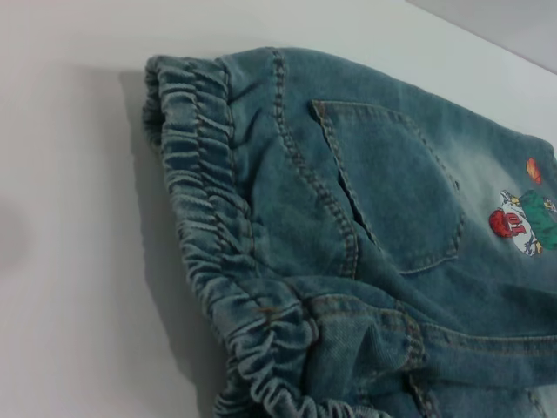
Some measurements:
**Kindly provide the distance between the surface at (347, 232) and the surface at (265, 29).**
In the real scene, the surface at (347, 232) and the surface at (265, 29) are separated by 6.3 inches, point to point.

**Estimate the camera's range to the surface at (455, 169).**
The surface at (455, 169) is at a depth of 17.2 inches.

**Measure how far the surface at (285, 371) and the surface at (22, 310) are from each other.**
A straight line from the surface at (285, 371) to the surface at (22, 310) would be 4.0 inches long.

